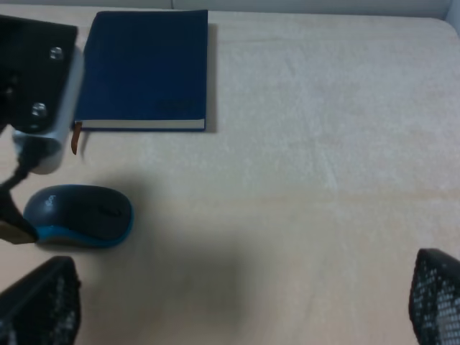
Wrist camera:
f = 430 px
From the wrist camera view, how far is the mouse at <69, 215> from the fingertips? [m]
0.287

